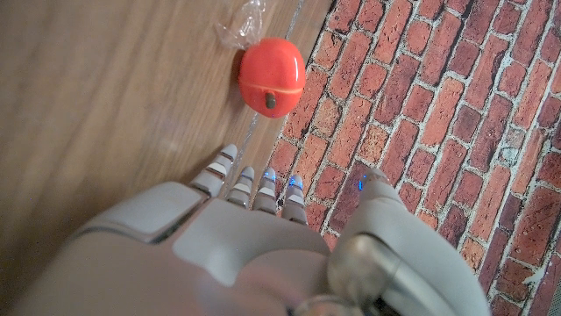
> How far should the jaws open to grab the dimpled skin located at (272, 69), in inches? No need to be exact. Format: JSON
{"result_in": 2}
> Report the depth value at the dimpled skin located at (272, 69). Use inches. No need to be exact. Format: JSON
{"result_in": 6}
